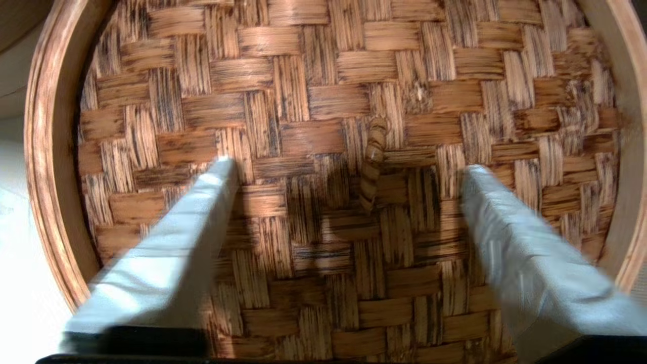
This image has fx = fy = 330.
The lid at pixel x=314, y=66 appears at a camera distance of 13.1 cm.
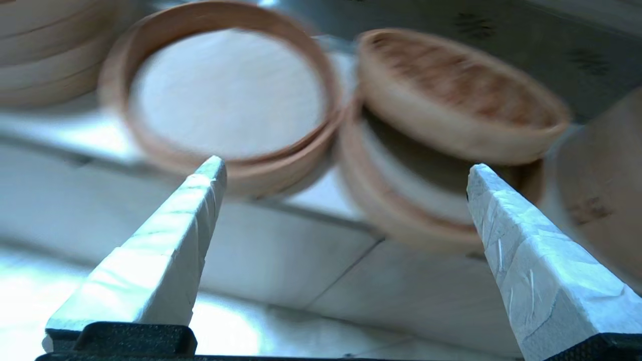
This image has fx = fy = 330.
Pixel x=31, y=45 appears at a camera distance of 33.1 cm.
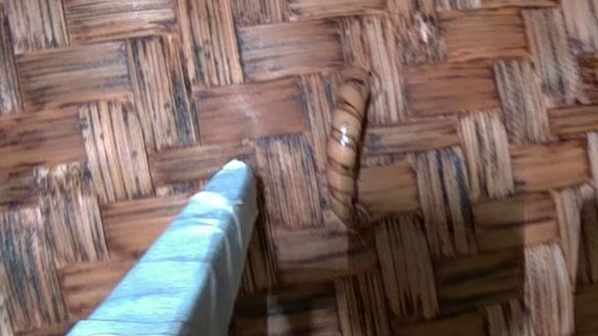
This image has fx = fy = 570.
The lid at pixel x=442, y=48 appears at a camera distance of 14.2 cm.
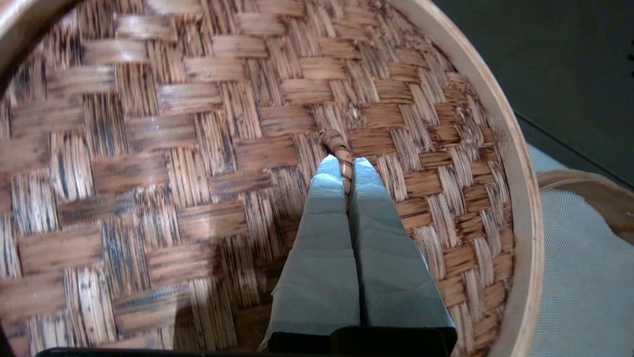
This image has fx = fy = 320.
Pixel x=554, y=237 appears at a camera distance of 29.9 cm.
